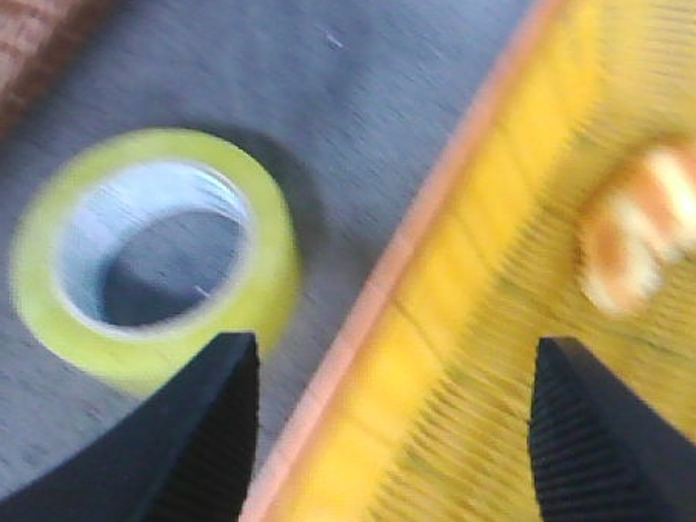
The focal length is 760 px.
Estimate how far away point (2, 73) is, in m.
0.36
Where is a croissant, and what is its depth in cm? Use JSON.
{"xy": [690, 196], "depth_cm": 32.6}
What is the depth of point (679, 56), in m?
0.37
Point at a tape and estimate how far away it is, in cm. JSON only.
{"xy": [143, 177], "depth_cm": 34.4}
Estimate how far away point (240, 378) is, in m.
0.10
